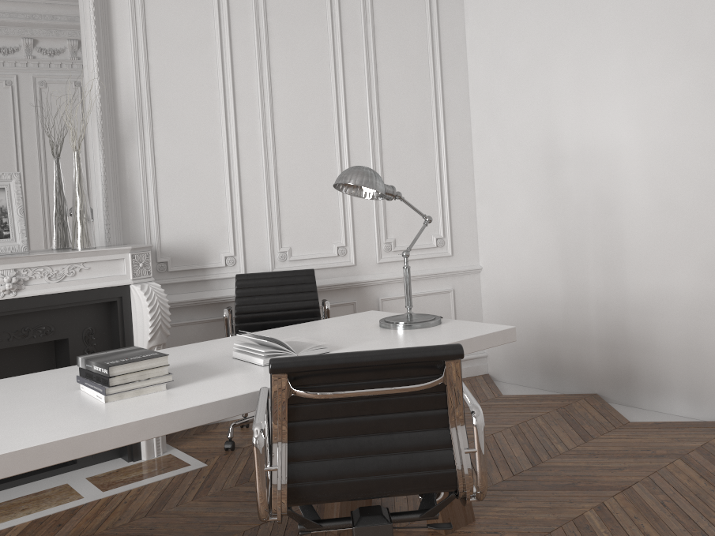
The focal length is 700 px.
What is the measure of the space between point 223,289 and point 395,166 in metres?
1.45

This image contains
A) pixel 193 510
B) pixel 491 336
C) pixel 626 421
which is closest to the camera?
pixel 491 336

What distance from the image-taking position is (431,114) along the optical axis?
16.1ft

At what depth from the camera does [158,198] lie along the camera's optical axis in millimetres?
4187

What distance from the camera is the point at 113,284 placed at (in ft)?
12.0

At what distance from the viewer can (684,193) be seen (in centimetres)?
390

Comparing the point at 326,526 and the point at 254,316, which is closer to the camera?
the point at 326,526

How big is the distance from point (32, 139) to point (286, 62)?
1609mm

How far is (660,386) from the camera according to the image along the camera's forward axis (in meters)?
4.15

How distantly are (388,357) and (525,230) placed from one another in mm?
3292

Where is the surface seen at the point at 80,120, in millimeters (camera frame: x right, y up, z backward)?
(-1560, 833, -3899)

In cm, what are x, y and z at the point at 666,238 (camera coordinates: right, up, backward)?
(178, 17, -401)

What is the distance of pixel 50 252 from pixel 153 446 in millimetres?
1165

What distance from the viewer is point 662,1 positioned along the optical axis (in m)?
3.86

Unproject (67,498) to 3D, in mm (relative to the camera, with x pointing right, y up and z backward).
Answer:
(-1350, -1070, -3338)

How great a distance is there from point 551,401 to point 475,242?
1.28 m

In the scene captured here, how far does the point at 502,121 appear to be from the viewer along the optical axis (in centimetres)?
481

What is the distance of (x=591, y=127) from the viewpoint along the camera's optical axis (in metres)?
4.29

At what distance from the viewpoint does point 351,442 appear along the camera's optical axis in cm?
181

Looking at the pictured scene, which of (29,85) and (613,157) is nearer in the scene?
(29,85)

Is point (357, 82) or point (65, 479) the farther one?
point (357, 82)

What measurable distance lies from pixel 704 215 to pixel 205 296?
2.92 meters

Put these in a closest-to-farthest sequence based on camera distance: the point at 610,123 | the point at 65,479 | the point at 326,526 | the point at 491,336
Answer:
1. the point at 326,526
2. the point at 491,336
3. the point at 65,479
4. the point at 610,123
